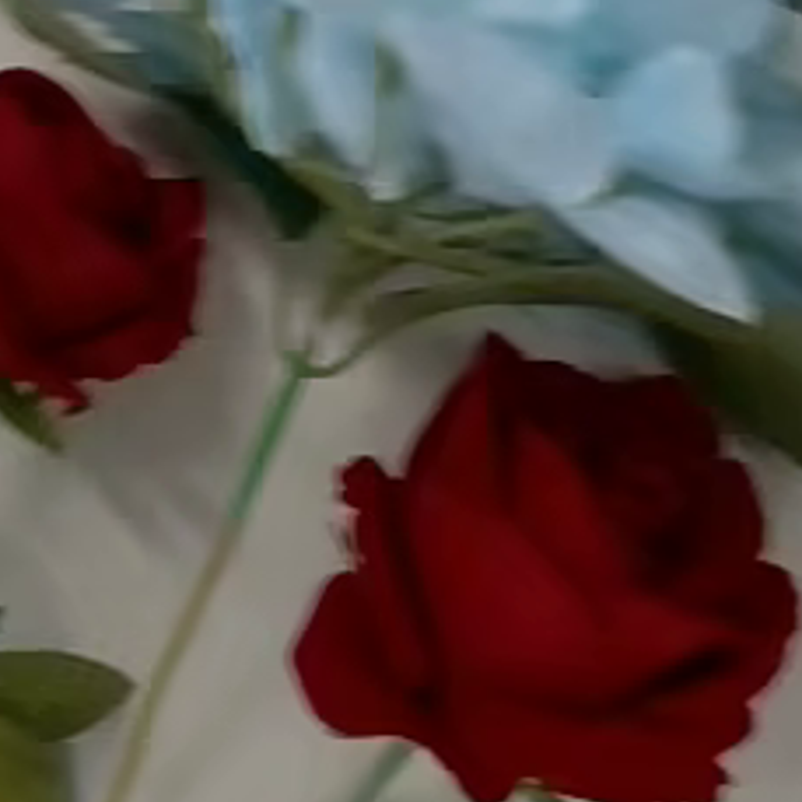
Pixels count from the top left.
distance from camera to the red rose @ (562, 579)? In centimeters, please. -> 22.6 centimeters.
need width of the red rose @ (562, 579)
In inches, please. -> 3.1 inches.
